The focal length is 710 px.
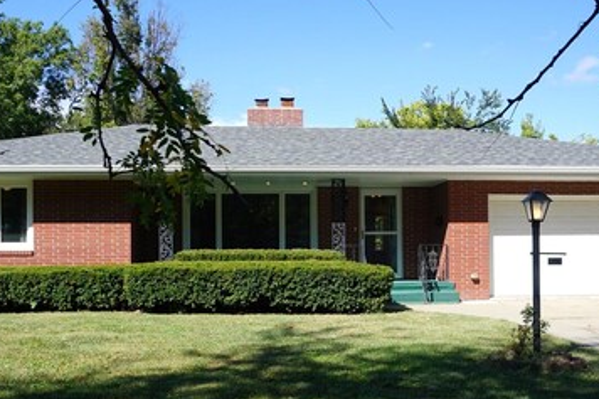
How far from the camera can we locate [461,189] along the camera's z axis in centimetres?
1578

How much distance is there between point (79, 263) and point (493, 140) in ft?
35.4

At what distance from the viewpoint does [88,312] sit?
40.4 feet

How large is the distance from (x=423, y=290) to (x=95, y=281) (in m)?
6.86

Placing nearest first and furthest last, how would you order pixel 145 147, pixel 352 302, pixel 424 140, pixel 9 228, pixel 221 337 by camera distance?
pixel 145 147 < pixel 221 337 < pixel 352 302 < pixel 9 228 < pixel 424 140

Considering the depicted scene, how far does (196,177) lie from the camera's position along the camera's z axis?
258cm

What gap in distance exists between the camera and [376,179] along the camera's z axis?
16224 millimetres

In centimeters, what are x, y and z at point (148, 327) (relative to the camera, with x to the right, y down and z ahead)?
(-214, 182, 993)

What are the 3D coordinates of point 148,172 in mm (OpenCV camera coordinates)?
(-575, -100, 2720)

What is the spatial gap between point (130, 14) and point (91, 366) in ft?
76.2

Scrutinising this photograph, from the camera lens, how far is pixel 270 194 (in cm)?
1694

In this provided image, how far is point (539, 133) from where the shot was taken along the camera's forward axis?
3660cm

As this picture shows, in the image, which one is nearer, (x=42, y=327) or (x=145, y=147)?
(x=145, y=147)

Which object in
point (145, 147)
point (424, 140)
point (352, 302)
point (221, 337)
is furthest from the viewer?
point (424, 140)

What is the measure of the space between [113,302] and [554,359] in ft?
26.7

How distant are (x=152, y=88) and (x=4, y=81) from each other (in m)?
33.5

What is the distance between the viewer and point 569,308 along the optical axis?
1336 centimetres

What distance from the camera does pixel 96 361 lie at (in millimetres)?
7232

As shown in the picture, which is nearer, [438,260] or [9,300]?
[9,300]

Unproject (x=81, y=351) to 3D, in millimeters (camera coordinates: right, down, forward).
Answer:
(-2453, 1704, 7839)

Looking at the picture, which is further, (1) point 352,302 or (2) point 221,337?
(1) point 352,302

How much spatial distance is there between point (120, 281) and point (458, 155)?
26.8ft

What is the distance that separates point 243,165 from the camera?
14.9 metres
